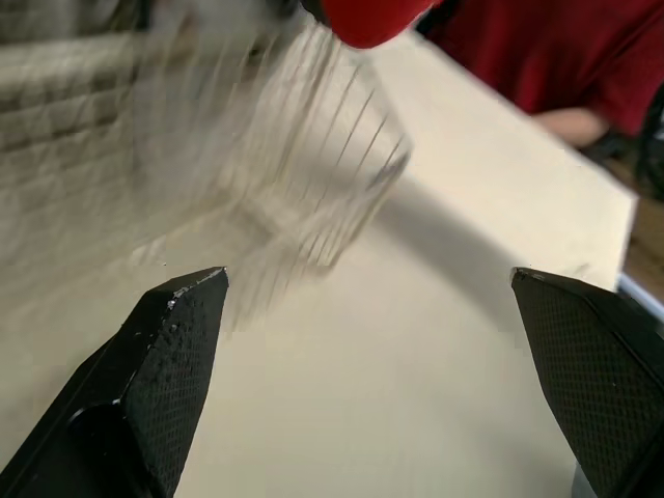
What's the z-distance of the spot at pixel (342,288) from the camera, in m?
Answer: 0.267m.
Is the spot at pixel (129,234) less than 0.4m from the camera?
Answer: Yes.
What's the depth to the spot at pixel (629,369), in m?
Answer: 0.061m.
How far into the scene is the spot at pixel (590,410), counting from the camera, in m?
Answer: 0.070m.
